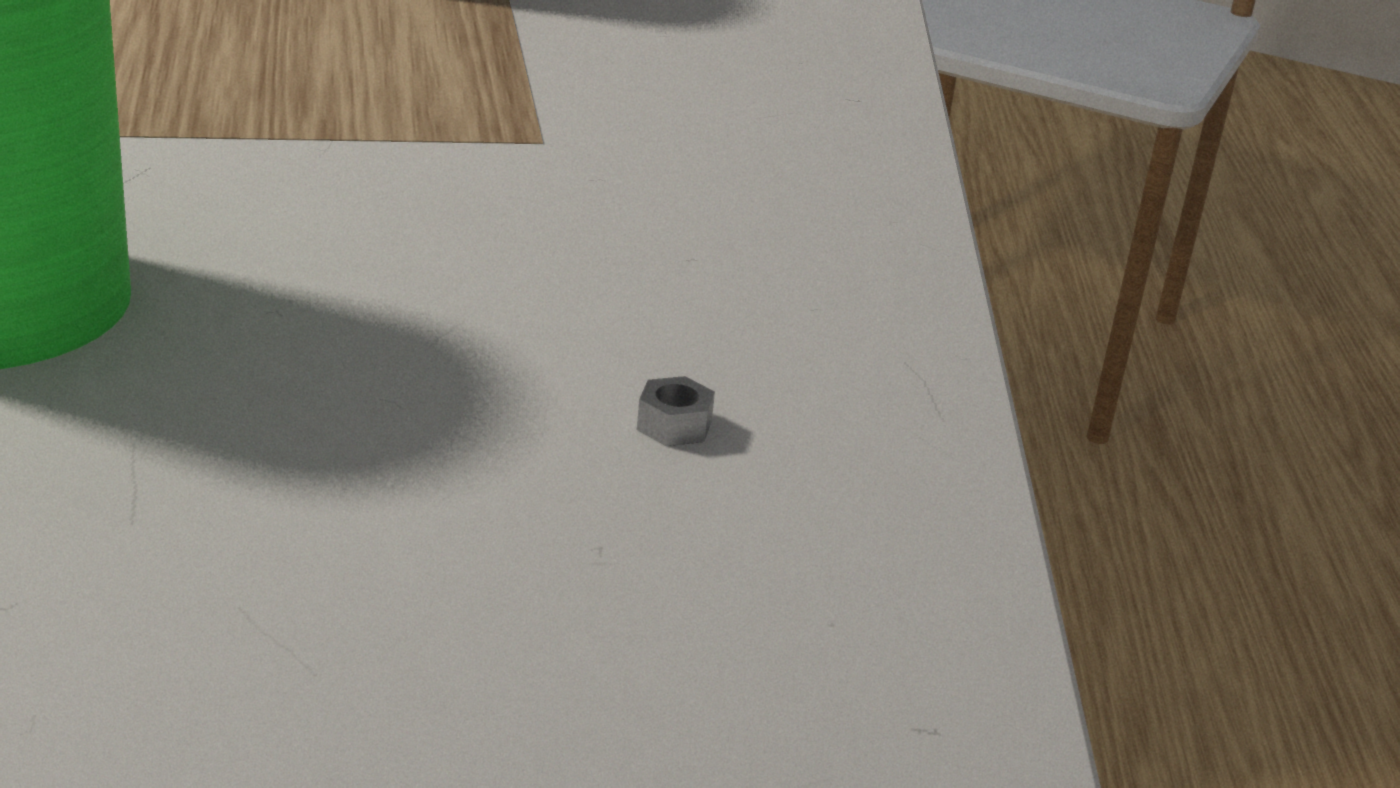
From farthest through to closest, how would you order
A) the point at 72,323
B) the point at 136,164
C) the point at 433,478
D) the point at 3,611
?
the point at 136,164 → the point at 72,323 → the point at 433,478 → the point at 3,611

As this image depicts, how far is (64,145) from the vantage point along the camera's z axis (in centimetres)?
50.0

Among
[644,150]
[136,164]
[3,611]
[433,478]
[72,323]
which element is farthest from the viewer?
[644,150]

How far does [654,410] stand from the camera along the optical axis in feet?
1.68

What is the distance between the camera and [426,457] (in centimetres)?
49.8

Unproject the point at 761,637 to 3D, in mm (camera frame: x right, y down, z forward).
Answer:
(15, 58, 445)

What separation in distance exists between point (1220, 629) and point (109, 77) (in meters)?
1.75

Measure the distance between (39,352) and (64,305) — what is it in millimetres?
15

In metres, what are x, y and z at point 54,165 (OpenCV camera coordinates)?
(-0.172, -0.061, 0.499)

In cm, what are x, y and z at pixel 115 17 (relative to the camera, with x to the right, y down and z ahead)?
(-23.4, -15.1, 75.0)

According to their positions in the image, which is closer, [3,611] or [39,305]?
[3,611]

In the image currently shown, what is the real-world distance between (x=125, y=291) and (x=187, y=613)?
149 mm

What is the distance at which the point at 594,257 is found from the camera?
23.93 inches

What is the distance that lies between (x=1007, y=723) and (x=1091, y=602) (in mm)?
1707

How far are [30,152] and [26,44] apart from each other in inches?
1.17

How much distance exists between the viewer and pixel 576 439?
20.18 inches

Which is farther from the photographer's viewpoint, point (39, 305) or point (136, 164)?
point (136, 164)

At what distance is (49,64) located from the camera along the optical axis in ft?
1.59

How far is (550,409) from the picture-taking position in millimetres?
525

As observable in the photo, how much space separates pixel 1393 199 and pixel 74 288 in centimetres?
297.2

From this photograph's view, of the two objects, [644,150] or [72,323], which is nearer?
[72,323]

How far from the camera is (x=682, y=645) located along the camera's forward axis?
0.44 metres

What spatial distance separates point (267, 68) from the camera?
71.9 cm
